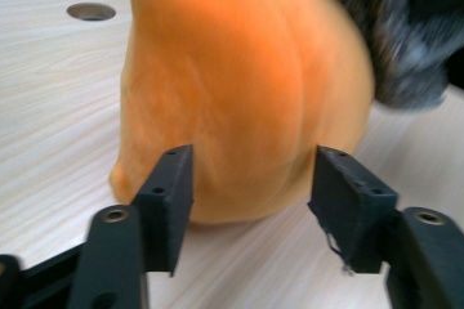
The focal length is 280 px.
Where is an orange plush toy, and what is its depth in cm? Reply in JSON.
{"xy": [246, 81], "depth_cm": 10.9}
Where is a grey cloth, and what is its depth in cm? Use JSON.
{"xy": [416, 30], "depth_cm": 12.2}
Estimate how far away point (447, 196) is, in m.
0.20
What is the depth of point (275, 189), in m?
0.12
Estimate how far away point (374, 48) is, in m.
0.13
